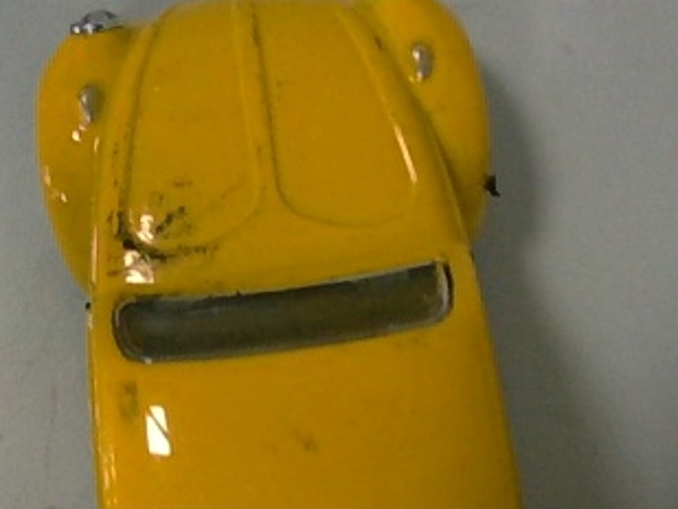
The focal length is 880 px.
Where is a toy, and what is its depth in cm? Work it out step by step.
Location: (297, 446)
Edges: (95, 450), (500, 401)
Size in the image = √((500 - 95)² + (450 - 401)²) = 408 px
Physical size ≈ 3.9 cm
Depth = focal length · physical size / size in the image = 880 · 3.9 / 408 = 8.4 cm
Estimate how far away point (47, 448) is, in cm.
11.2
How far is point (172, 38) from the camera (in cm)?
9.1
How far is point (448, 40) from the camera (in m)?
0.095
